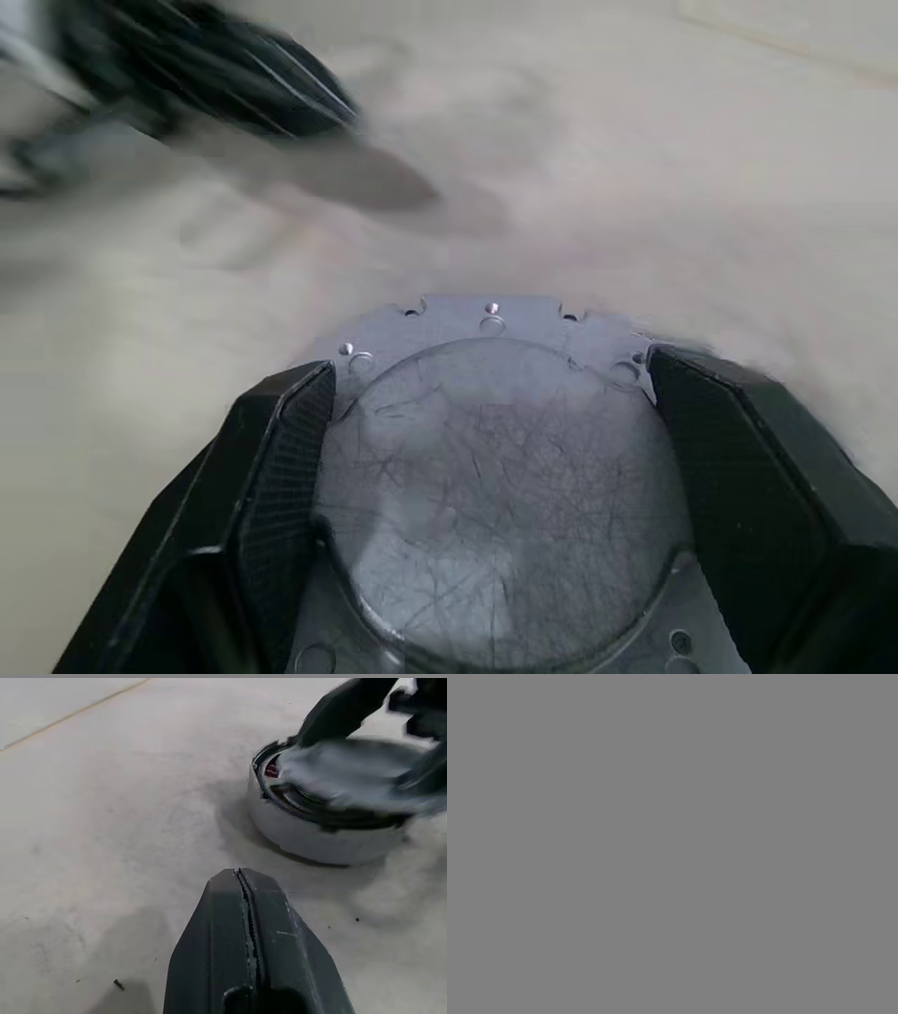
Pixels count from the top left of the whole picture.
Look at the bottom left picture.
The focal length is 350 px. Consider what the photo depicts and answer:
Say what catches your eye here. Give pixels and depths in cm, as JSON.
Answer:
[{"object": "housing", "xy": [324, 830], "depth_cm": 17.4}]

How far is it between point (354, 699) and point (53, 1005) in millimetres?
212

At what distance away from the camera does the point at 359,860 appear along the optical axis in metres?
0.186

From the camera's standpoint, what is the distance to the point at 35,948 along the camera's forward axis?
13.5 centimetres

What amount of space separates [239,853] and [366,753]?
3.55 inches

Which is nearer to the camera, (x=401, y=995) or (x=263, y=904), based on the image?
(x=263, y=904)

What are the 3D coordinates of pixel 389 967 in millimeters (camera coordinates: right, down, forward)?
(67, 49, 145)

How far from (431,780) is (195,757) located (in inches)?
6.45

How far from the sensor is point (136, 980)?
0.129 m

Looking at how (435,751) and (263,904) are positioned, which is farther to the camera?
(435,751)

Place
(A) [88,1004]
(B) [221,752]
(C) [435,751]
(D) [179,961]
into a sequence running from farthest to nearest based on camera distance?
(B) [221,752]
(C) [435,751]
(A) [88,1004]
(D) [179,961]

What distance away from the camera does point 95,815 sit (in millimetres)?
206

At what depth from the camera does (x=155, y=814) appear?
211mm

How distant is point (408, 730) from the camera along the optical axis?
216 millimetres

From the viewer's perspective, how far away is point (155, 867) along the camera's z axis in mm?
177

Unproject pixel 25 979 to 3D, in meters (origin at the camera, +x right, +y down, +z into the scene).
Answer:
(-0.074, 0.050, 0.124)

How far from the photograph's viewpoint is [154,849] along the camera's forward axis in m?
0.188

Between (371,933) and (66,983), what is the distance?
0.128m
